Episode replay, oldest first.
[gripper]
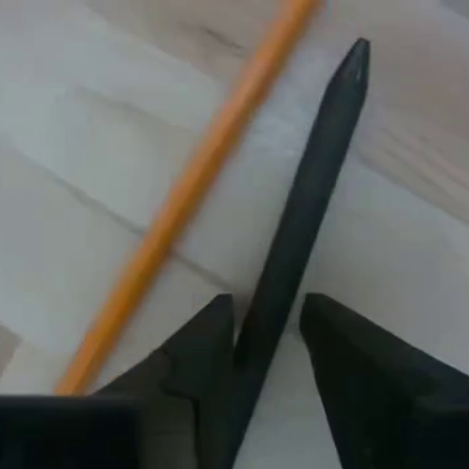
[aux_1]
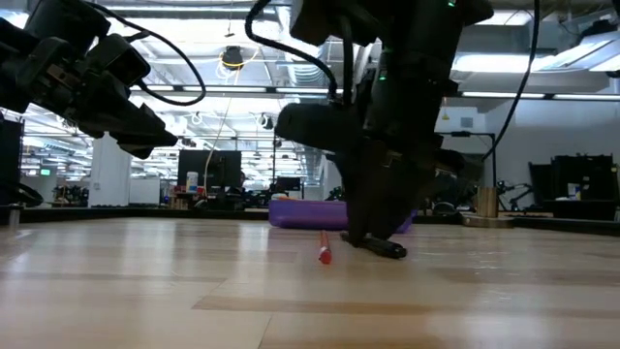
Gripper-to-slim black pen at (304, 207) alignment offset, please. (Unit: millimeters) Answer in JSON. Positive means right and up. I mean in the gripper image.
{"right_mm": 5, "up_mm": 29}

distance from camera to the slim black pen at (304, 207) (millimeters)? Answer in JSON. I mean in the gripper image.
{"answer_mm": 93}

